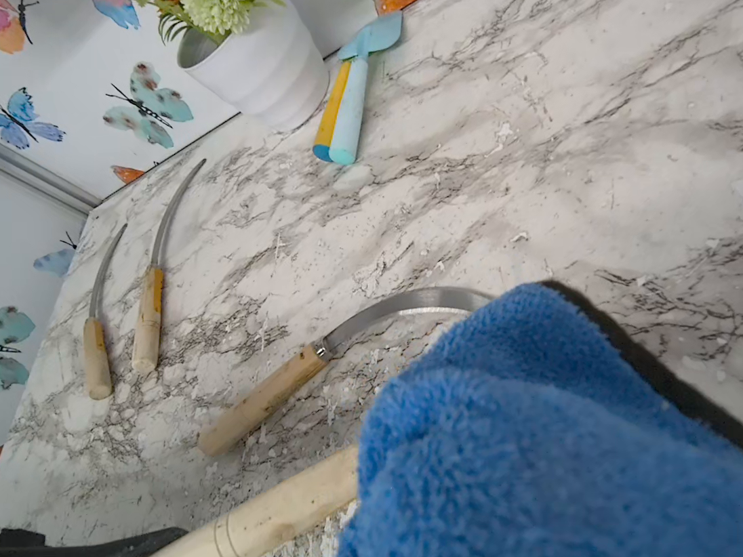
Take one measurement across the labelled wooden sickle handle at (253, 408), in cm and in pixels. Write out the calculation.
Actual size ≈ 12.0 cm
Edge pixels: (204, 451), (317, 354)
Size in the image = sqrt((317 - 204)^2 + (451 - 354)^2) = 149 px
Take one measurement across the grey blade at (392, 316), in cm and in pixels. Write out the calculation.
Actual size ≈ 12.2 cm
Edge pixels: (322, 339), (472, 290)
Size in the image = sqrt((472 - 322)^2 + (339 - 290)^2) = 158 px
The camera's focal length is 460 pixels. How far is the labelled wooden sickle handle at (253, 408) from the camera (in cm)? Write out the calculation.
Distance = focal length * actual size / size in the image = 460 * 12.0 / 149 = 37.0 cm
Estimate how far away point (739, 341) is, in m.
0.219
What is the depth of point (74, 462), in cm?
51.2
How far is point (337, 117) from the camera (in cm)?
43.5
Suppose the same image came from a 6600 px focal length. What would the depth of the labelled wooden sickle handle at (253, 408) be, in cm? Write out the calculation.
Distance = focal length * actual size / size in the image = 6600 * 12.0 / 149 = 531.5 cm
